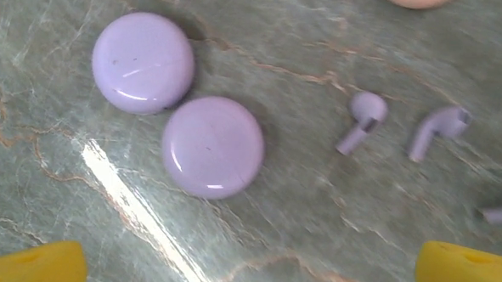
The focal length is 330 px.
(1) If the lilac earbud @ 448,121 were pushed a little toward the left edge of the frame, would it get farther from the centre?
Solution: no
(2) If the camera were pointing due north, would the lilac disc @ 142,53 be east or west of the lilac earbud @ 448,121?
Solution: west
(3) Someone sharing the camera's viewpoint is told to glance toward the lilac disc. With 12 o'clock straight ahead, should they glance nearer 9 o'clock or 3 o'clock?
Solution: 9 o'clock
